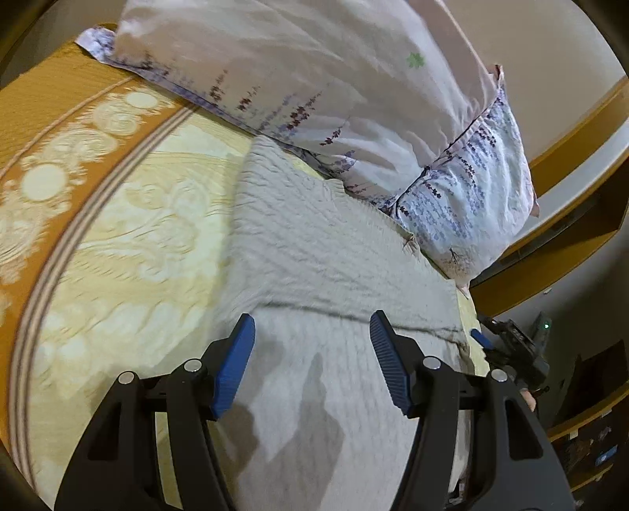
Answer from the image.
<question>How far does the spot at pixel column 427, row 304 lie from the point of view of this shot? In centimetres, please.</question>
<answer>35.9 centimetres</answer>
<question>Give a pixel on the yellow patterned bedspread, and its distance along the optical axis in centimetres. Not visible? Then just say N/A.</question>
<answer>column 118, row 244, 11.1 centimetres</answer>
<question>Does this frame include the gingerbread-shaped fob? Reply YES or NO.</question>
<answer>NO</answer>
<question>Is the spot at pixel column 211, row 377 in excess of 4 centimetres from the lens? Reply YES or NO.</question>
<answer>YES</answer>
